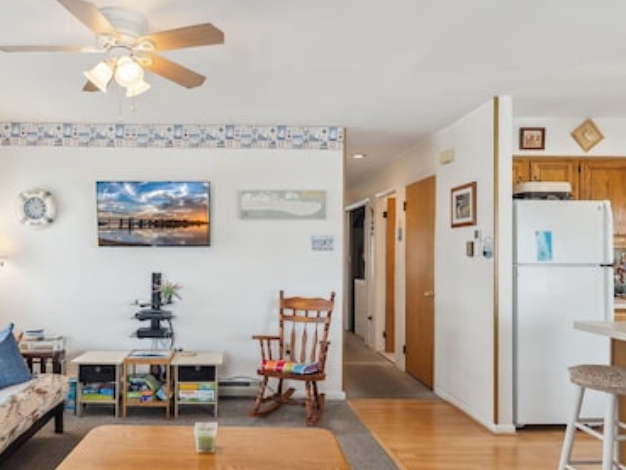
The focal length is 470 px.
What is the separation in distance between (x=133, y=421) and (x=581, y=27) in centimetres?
370

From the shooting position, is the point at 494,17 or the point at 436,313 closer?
the point at 494,17

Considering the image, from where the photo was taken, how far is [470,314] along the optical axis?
13.2 feet

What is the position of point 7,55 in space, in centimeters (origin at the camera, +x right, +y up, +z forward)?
(-180, 106, 254)

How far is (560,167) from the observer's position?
4.41 m

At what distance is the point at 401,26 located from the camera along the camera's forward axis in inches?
99.2

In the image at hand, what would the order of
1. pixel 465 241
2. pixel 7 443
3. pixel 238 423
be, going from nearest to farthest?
pixel 7 443
pixel 238 423
pixel 465 241

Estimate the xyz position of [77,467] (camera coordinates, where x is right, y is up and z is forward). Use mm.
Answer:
(-974, -960, 1743)

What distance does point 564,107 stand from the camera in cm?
411

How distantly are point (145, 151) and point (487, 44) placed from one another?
280 cm

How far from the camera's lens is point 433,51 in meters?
2.86

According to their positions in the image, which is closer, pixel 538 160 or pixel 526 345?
pixel 526 345

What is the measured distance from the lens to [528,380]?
371 centimetres

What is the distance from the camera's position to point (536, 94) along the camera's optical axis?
12.2ft

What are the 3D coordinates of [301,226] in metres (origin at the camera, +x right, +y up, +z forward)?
(-0.14, 0.07, 4.30)

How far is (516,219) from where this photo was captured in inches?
147

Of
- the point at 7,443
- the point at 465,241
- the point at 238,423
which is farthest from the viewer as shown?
the point at 465,241

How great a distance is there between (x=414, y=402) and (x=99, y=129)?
3.74 metres

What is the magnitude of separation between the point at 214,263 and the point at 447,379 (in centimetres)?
233

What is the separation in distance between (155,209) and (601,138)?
3.89 meters

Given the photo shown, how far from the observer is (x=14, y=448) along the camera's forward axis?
2.33 m

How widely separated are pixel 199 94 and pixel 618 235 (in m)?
3.68

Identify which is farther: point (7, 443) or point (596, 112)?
point (596, 112)
